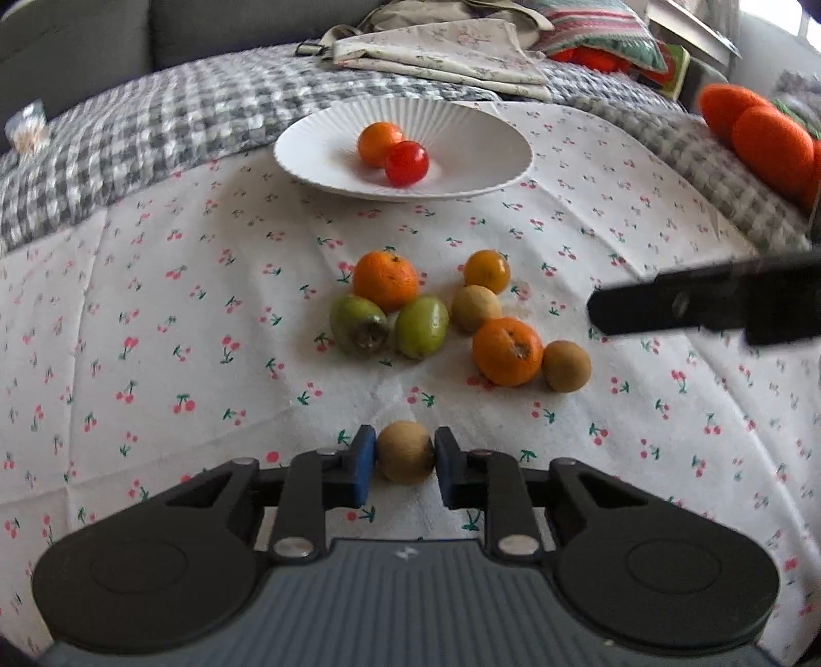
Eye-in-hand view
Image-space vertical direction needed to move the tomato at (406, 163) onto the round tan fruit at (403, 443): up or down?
down

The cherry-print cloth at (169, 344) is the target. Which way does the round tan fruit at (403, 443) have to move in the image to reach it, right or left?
left

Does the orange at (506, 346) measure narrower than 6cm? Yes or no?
yes

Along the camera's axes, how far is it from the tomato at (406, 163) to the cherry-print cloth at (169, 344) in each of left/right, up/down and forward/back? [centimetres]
left 14.4cm, then down 14.1cm, then back 7.4cm

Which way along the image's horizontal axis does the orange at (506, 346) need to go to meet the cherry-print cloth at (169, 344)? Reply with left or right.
left

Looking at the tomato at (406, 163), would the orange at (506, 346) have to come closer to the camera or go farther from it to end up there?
farther

